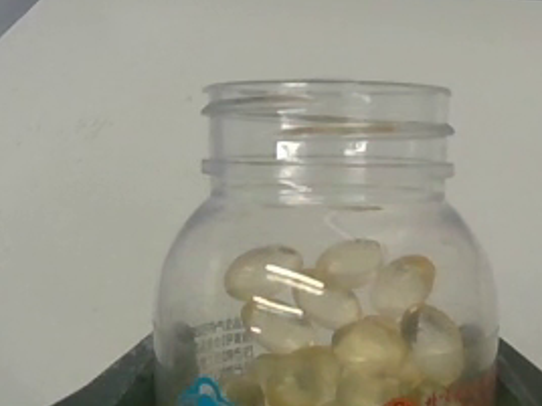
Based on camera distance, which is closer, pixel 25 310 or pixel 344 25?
pixel 25 310

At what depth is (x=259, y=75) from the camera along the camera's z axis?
2.388ft

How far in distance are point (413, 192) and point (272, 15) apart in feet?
2.332

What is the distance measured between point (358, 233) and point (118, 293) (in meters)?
0.529

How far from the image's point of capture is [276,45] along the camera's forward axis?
2.466ft

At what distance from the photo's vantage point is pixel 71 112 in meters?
0.805

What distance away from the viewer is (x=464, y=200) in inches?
21.34

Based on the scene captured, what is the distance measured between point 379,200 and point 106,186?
0.622 meters

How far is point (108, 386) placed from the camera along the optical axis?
0.355 feet

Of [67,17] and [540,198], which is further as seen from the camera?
[67,17]

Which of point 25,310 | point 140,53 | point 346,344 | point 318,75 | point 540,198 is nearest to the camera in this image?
point 346,344

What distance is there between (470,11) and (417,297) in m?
0.627

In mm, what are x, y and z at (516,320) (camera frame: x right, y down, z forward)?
(149, 71, 464)

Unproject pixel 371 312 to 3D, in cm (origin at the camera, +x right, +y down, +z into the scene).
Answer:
(1.2, 1.4, 9.6)

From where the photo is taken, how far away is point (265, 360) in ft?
0.316

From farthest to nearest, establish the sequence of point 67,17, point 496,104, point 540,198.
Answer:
point 67,17
point 496,104
point 540,198

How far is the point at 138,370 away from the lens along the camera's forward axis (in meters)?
0.115

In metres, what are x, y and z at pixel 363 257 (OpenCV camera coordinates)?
(0.012, 0.007, 0.098)

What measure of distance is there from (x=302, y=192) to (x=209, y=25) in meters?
0.743

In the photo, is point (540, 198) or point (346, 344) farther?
point (540, 198)

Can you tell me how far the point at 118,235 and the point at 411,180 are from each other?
0.571m

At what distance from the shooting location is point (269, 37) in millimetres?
765

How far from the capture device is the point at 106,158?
28.76 inches
